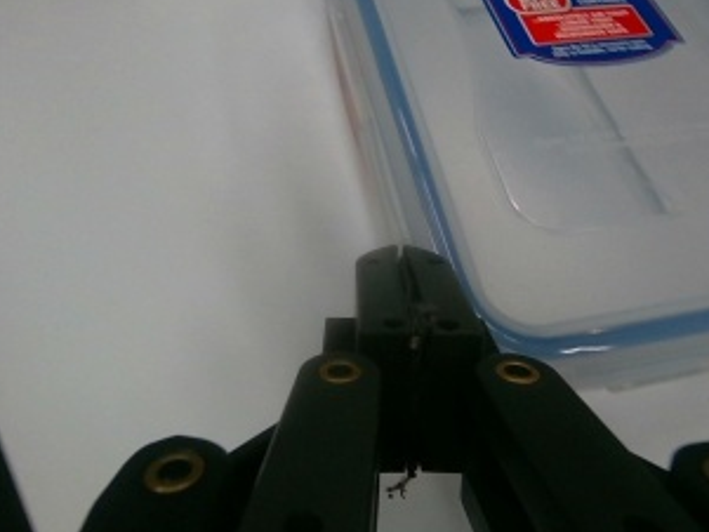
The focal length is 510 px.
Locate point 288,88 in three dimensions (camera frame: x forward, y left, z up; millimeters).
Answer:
(220, 28, 76)

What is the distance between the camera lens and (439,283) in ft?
0.31

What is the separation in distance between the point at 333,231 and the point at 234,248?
36 millimetres

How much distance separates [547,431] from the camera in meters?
0.06

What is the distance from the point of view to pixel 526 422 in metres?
0.06

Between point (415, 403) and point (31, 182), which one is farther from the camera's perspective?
point (31, 182)

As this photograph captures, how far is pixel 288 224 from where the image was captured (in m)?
0.19

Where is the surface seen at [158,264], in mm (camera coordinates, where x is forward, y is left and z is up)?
(177, 68, 0)

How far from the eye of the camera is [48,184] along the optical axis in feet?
0.62

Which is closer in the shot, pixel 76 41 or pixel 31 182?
pixel 31 182

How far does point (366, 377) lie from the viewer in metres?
0.07

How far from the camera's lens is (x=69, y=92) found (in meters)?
0.21

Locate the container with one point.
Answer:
(604, 137)

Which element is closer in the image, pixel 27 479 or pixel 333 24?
pixel 27 479

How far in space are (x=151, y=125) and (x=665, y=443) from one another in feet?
0.71

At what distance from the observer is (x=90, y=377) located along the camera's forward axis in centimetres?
15.7

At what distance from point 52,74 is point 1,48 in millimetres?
29

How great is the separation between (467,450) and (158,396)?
4.33 inches
